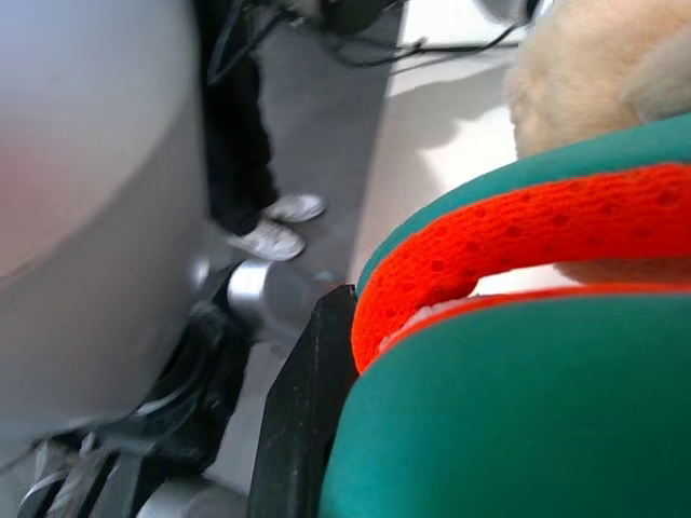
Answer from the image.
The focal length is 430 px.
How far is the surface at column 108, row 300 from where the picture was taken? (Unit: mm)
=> 125 mm
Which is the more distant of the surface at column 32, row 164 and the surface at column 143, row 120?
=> The surface at column 143, row 120
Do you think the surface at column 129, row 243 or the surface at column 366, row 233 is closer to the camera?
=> The surface at column 129, row 243
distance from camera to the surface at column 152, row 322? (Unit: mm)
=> 144 mm
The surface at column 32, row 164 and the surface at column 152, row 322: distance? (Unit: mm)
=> 59 mm
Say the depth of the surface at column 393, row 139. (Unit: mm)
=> 397 mm
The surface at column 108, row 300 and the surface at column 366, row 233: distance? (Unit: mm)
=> 241 mm
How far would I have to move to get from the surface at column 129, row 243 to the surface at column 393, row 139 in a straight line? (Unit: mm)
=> 312 mm
